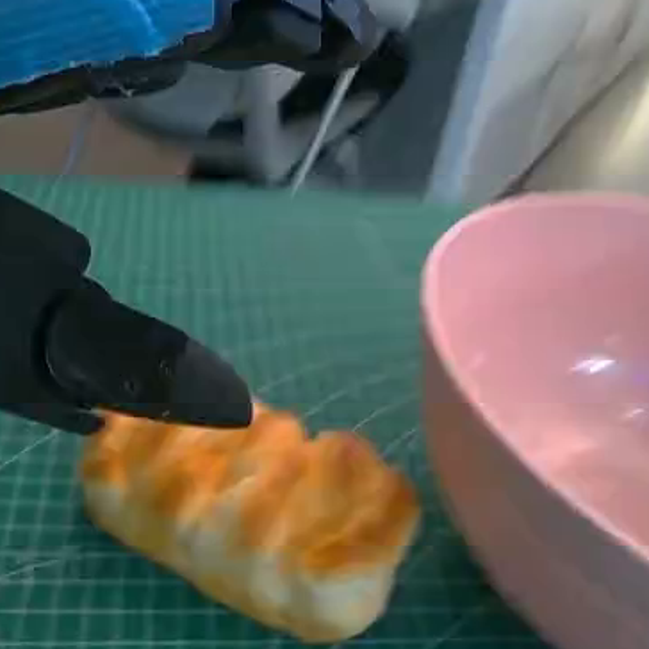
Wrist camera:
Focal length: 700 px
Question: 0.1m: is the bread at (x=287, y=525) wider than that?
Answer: nope

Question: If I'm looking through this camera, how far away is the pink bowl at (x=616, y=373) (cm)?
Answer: About 29.3cm.

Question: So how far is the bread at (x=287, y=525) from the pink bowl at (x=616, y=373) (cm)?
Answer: Best guess: 17.5cm.

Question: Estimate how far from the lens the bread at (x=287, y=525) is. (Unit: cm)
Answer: 19.9cm.

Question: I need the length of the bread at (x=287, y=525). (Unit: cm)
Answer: About 10.1cm.

